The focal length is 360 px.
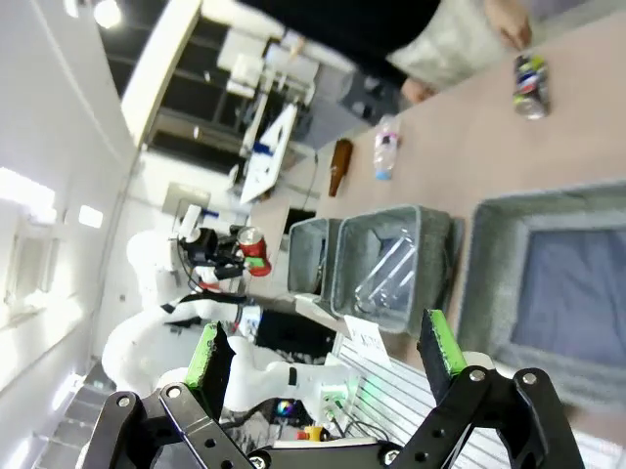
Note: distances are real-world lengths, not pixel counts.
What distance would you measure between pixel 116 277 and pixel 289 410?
12.354 ft

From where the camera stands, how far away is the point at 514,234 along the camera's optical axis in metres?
0.408

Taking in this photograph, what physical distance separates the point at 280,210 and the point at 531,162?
6.333 feet

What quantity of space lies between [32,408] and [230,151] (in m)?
4.281

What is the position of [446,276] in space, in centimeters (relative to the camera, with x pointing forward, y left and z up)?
(53.1, -21.9, -4.9)

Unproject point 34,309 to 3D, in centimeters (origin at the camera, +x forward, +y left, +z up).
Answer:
(254.0, 247.5, -58.4)

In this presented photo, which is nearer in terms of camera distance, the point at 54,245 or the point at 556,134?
the point at 556,134

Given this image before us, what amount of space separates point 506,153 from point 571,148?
0.406 feet

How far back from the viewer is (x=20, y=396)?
225.5cm

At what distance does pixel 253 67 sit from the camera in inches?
168.76

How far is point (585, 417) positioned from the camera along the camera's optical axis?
0.926ft

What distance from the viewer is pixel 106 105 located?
3197mm

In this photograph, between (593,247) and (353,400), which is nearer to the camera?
(593,247)

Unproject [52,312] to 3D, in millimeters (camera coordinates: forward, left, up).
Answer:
(2942, 2591, -683)

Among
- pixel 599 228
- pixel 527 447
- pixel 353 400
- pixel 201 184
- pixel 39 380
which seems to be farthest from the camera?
pixel 201 184

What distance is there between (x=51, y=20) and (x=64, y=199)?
1738mm

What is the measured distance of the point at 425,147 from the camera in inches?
27.21

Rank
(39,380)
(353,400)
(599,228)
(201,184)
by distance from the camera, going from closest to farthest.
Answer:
(599,228) < (353,400) < (39,380) < (201,184)

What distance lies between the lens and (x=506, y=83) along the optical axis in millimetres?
470

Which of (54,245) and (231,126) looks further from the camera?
(231,126)

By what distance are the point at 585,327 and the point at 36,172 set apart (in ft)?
10.311

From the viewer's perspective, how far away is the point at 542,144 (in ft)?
1.308

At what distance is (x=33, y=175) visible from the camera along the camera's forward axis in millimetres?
2157
